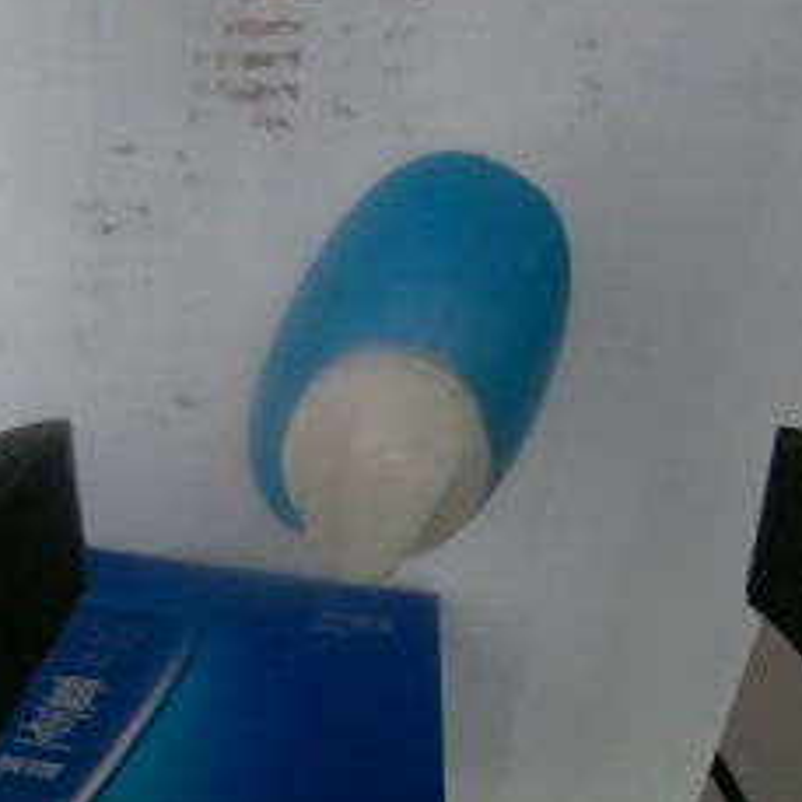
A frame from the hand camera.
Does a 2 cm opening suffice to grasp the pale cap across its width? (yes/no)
no
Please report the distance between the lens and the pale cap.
about 11.7 cm
